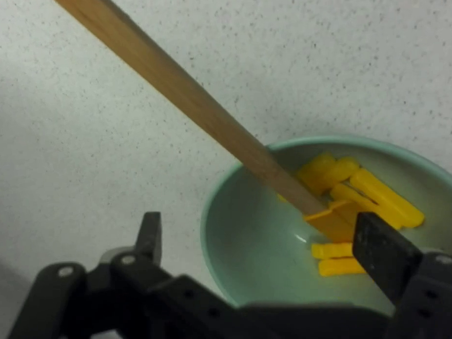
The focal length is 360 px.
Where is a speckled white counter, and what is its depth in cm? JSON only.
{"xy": [68, 161], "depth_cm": 40.6}
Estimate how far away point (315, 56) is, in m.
0.244
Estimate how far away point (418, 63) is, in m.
0.219
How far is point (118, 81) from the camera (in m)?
0.331
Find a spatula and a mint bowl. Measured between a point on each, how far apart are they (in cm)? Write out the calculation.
Spatula: pixel (224, 127), depth ≈ 17.2 cm
Mint bowl: pixel (244, 259), depth ≈ 26.9 cm
Gap across the image ≈ 9.0 cm
Depth gap = 26.9 - 17.2 = 9.7 cm
Straight-line distance = √(gap across the image² + depth gap²) = √(9.0² + 9.7²) = 13.2 cm
